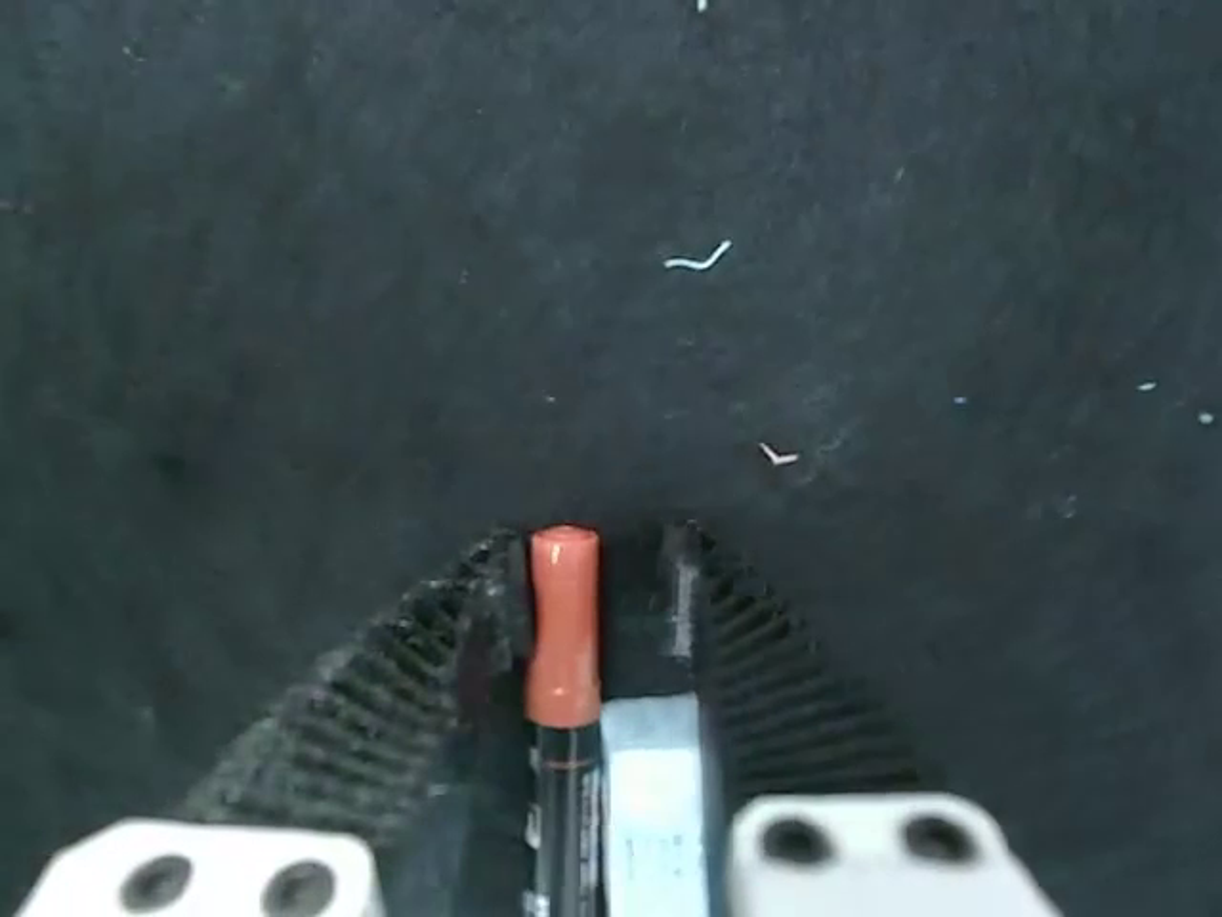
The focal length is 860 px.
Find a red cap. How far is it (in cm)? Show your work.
Pixel: (564, 640)
Edges: (563, 526), (563, 728)
Size in pixels = 728 - 526 = 202 px
Actual size ≈ 2.7 cm
Depth = focal length × actual size / size in pixels = 860 × 2.7 / 202 = 11.5 cm
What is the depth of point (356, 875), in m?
0.073
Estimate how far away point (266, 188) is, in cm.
11.6
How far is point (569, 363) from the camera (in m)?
0.123
